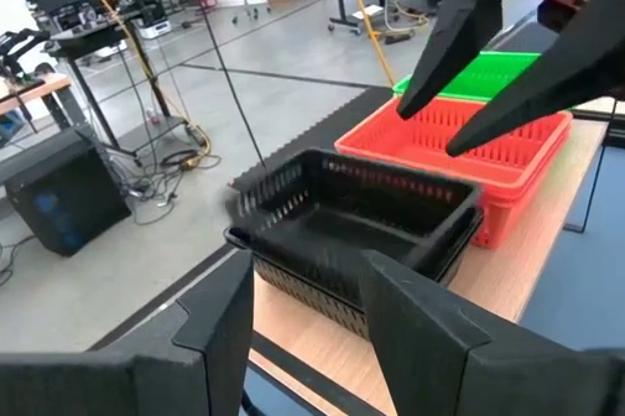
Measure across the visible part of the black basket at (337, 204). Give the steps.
True size ≈ 16.9 cm
Edges: (229, 212), (455, 264)
Apparent size = sqrt((455 - 229)^2 + (264 - 212)^2) = 232 px
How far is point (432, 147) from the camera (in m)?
0.407
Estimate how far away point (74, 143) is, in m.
2.287
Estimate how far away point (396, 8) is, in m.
4.167
